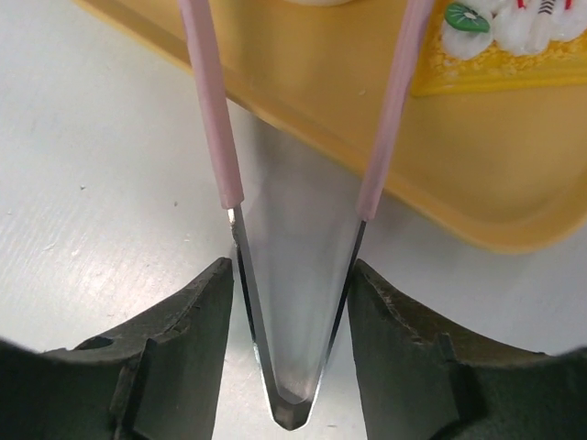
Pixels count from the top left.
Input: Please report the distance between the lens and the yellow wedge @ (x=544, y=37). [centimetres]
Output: 10.7 centimetres or so.
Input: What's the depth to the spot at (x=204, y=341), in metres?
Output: Estimated at 0.098 metres.
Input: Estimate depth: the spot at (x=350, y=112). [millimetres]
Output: 146 millimetres.
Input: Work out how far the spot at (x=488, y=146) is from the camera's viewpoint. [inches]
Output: Roughly 5.7 inches from the viewpoint.
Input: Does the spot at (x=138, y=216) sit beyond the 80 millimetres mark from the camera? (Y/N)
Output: Y
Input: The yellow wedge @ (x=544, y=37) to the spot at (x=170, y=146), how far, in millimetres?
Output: Straight line: 126 millimetres.
